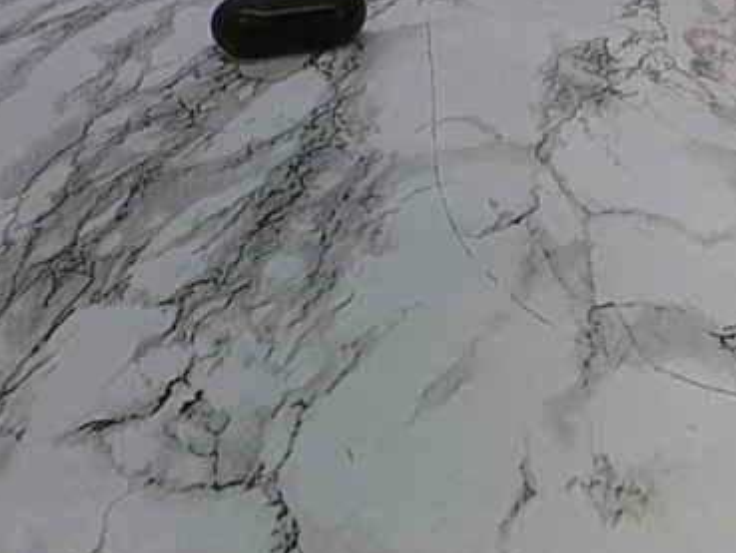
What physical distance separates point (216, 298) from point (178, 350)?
0.060 feet

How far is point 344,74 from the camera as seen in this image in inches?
10.32

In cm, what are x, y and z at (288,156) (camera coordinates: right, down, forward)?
(-2.6, -3.8, 21.4)

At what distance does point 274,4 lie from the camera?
268mm

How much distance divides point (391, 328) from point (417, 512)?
0.048 m

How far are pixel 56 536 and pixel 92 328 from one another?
0.057 meters

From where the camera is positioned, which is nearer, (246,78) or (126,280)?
(126,280)

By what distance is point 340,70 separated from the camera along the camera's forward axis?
26.4 cm

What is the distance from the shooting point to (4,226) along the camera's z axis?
7.60 inches

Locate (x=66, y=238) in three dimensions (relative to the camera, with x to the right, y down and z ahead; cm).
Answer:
(-8.9, -1.3, 18.7)

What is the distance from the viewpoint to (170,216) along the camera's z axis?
19.1 cm

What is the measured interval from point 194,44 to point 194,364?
0.196m

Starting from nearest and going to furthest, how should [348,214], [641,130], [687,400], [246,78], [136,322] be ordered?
[687,400]
[136,322]
[348,214]
[641,130]
[246,78]

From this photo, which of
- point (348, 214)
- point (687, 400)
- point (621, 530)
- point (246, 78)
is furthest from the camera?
point (246, 78)

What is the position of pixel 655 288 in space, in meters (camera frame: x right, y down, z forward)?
(0.075, 0.002, 0.166)

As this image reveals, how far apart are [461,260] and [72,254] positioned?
0.109 metres

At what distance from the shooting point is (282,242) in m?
0.181

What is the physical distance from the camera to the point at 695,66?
28.5 cm

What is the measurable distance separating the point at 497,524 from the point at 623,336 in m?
0.061

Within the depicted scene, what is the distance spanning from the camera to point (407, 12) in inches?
12.54

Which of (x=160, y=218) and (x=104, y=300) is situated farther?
(x=160, y=218)

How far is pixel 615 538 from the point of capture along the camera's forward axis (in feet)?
0.373
